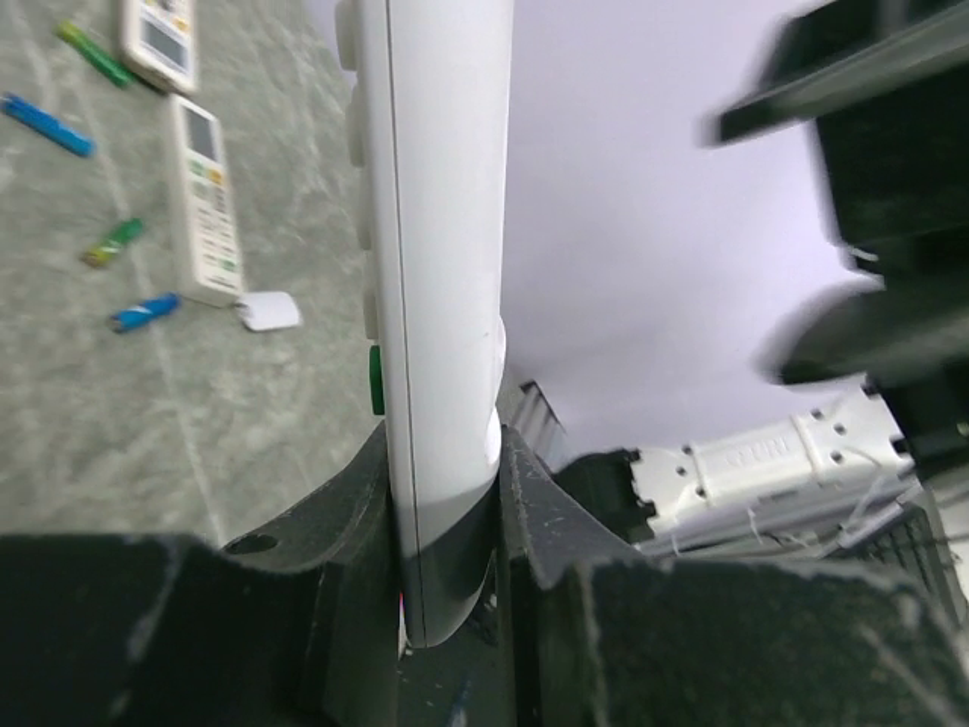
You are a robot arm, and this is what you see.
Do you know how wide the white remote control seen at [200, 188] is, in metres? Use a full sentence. The white remote control seen at [200, 188] is approximately 0.040 m in width.
